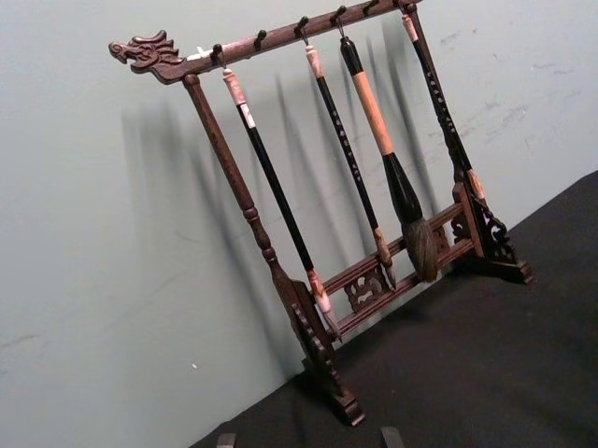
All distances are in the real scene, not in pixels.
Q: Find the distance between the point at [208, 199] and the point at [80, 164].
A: 11.5 centimeters
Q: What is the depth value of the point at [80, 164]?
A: 32.2 centimeters
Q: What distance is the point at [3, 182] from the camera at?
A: 30.5 centimeters
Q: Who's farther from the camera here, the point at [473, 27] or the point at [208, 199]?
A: The point at [473, 27]
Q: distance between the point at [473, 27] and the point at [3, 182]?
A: 50.1 centimeters
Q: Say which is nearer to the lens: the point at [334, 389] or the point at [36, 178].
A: The point at [334, 389]
